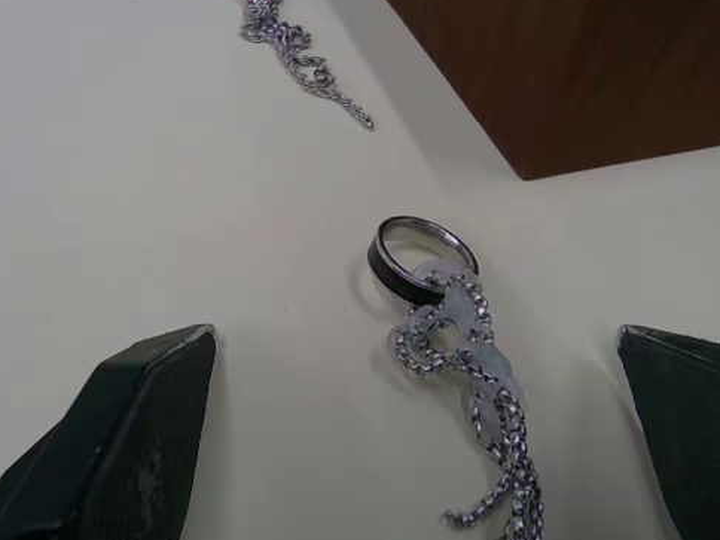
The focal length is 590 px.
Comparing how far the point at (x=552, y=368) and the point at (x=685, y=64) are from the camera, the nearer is the point at (x=552, y=368).
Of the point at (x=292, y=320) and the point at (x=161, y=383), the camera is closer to the point at (x=161, y=383).
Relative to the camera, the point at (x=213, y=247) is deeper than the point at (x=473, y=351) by 0.8 inches.
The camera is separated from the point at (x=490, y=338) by 4.0 inches.
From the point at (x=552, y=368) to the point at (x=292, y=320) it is 1.9 inches.
